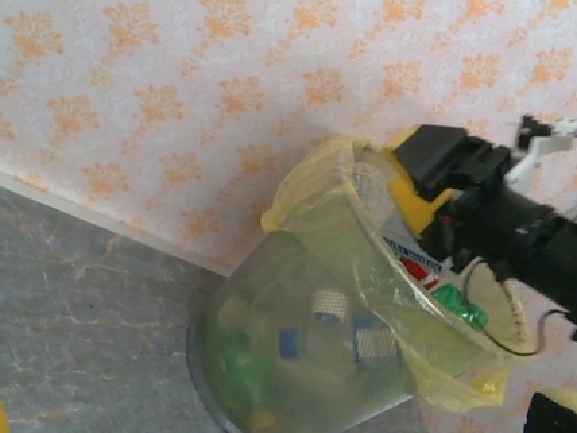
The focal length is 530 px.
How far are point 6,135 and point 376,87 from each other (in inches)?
16.86

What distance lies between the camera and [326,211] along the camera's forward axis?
46.3 cm

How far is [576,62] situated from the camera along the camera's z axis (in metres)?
0.665

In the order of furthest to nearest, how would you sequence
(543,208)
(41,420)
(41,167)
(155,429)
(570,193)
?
(570,193)
(41,167)
(155,429)
(41,420)
(543,208)

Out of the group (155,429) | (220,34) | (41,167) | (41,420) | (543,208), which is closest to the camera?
(543,208)

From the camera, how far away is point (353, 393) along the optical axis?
49.4 centimetres

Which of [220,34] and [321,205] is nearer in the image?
[321,205]

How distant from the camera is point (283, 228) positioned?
0.522 m

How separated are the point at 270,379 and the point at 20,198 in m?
0.340

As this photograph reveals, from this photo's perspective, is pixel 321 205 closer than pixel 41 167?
Yes

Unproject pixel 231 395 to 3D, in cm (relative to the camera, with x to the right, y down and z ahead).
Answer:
(-5.9, 18.5, 54.2)

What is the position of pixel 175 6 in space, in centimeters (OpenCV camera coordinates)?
(-11.2, -20.9, 52.2)

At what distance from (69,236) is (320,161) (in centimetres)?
30.0

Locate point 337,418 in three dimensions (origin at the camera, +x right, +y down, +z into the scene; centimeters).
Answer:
(4.8, 20.1, 52.7)

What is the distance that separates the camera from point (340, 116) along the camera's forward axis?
65.4 centimetres

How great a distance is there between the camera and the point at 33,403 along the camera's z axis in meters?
0.439

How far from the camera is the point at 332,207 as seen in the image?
1.499 ft

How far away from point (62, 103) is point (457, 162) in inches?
16.27

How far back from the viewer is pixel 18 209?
1.846ft

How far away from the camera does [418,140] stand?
42.1 centimetres

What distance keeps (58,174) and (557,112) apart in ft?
2.102

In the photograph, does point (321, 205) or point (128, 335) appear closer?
point (321, 205)

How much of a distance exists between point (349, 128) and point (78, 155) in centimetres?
33.0
